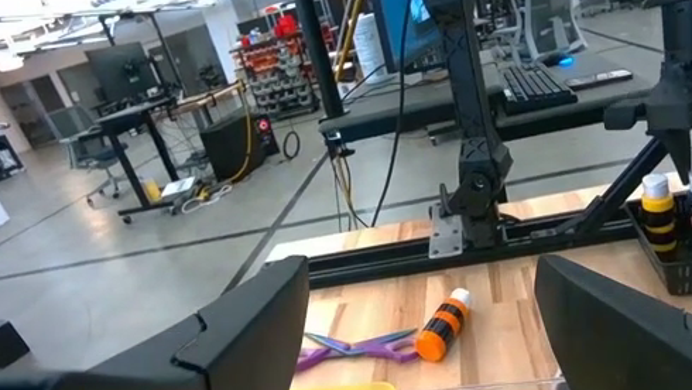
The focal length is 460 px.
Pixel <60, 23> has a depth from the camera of 5.54 m.
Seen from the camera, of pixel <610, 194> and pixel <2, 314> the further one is pixel <2, 314>.
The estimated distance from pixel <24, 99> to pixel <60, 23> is 1.14 m.
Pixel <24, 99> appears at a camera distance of 5.97 m.
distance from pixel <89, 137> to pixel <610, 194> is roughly 4.66 m
